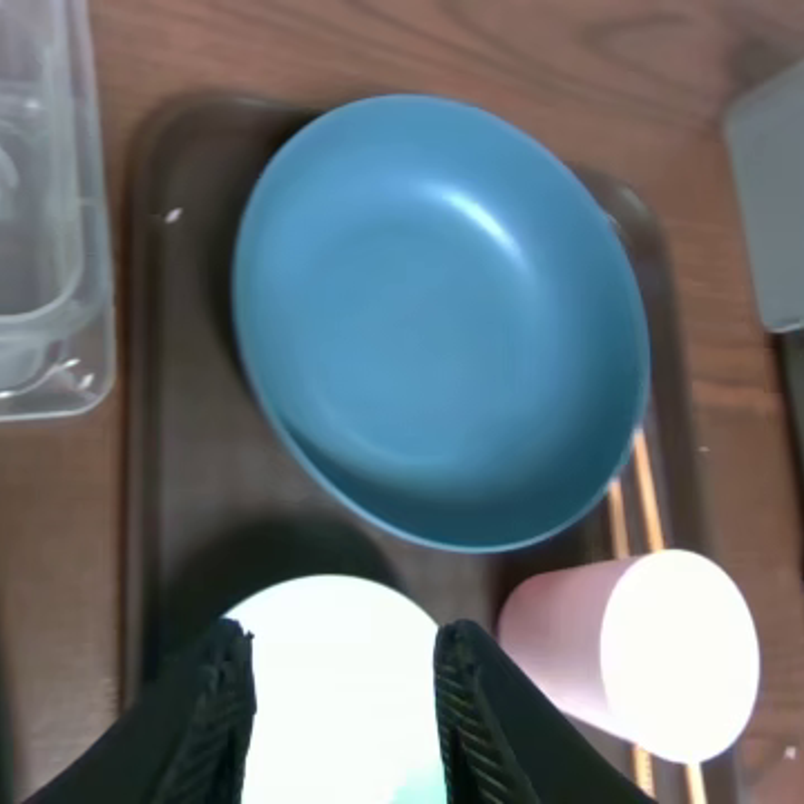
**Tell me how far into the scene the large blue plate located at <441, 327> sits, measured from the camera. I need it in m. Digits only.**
0.359

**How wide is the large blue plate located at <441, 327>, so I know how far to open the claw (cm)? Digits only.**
19.9

